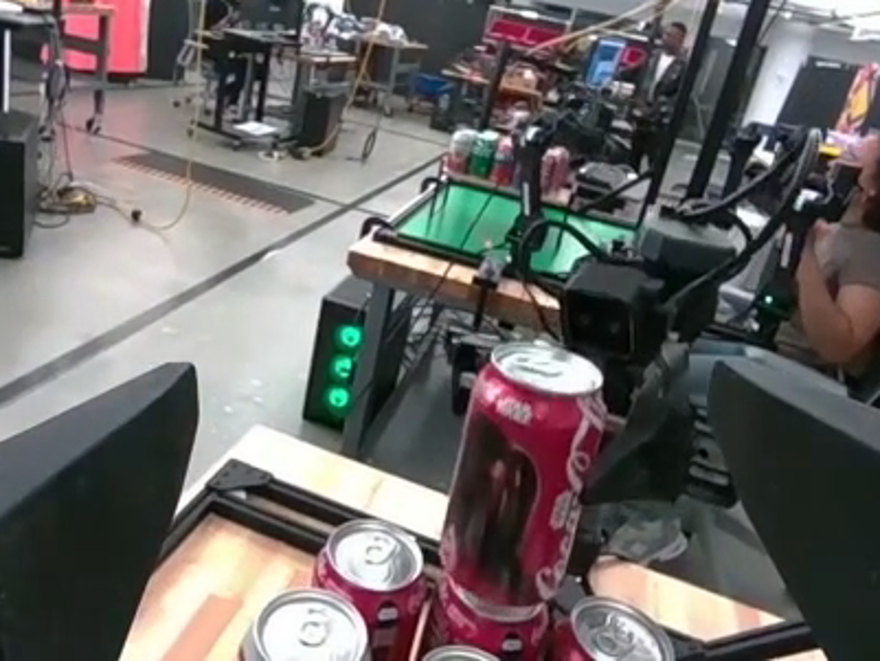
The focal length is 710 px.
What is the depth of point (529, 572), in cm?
36.1
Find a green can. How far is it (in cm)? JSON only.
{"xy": [486, 143], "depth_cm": 218.7}
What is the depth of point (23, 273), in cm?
326.3
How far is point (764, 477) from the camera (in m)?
0.093
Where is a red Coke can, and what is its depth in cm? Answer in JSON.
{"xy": [593, 626], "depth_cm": 37.2}
